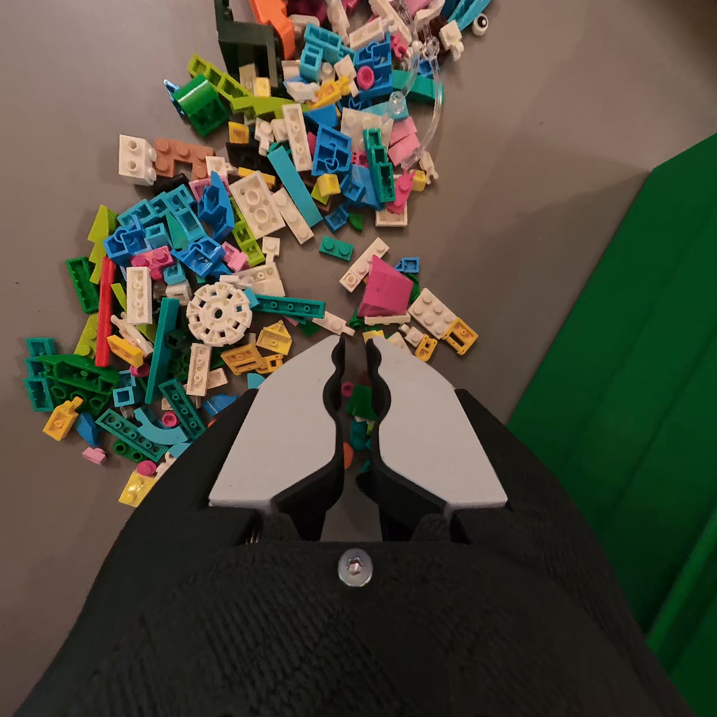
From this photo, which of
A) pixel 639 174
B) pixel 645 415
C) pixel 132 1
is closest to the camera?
pixel 645 415

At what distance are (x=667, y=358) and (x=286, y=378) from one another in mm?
139

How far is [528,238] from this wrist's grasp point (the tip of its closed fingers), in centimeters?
11.7

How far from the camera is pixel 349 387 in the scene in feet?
0.523

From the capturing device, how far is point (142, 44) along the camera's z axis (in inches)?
5.19

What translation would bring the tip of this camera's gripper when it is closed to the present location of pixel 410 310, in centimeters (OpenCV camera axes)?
(2.8, -1.7, 1.4)

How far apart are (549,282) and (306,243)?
0.464ft

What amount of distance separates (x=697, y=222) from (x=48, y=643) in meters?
0.360

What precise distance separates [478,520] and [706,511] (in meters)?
0.073

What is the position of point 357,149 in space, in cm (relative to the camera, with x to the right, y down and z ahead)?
(0.0, -10.2, 14.6)

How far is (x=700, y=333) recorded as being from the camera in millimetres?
106

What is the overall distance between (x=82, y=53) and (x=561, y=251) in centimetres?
25.0

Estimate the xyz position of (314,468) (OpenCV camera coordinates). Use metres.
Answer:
(-0.010, 0.026, 0.071)

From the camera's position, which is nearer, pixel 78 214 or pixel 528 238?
pixel 78 214

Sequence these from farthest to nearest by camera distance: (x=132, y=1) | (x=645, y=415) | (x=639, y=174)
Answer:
(x=639, y=174)
(x=132, y=1)
(x=645, y=415)

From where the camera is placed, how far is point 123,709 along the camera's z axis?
0.037 m

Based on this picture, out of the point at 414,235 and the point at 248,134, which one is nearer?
the point at 248,134

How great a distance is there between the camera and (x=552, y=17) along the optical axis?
0.161 meters

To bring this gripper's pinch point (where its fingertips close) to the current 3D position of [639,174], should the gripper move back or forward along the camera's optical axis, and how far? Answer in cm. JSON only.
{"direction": "forward", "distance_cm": 3.5}

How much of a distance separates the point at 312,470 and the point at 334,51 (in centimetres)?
17.6

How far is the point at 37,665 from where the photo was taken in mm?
147

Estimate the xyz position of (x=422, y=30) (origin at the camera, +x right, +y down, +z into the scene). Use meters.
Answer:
(0.031, -0.160, 0.147)

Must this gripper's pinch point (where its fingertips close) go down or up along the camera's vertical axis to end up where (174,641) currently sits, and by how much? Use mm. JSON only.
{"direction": "down", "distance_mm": 48}

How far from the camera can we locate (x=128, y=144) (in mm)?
125

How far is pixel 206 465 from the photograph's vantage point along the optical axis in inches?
2.80

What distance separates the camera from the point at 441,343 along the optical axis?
6.61 inches

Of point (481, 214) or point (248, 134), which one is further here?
point (481, 214)
